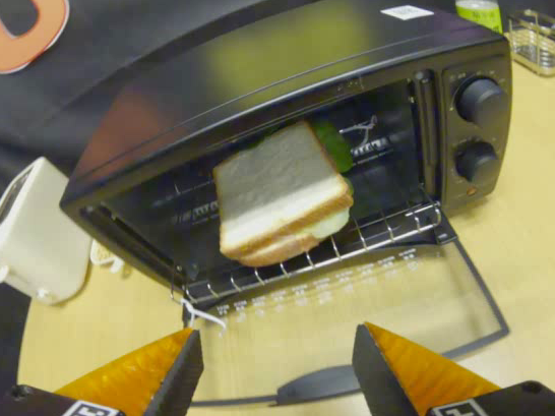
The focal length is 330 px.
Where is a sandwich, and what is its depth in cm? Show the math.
Pixel: (282, 195)
Edge pixels: (218, 228), (337, 169)
Size in the image = √((337 − 218)² + (228 − 169)²) = 133 px
Physical size ≈ 10.3 cm
Depth = focal length × physical size ÷ size in the image = 330 × 10.3 ÷ 133 = 25.6 cm
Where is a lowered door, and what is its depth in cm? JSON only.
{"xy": [373, 307], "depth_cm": 27.0}
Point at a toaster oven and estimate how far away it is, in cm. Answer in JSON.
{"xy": [292, 129], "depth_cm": 29.3}
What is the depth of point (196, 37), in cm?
56.2
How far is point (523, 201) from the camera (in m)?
0.270
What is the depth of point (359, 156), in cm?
34.5
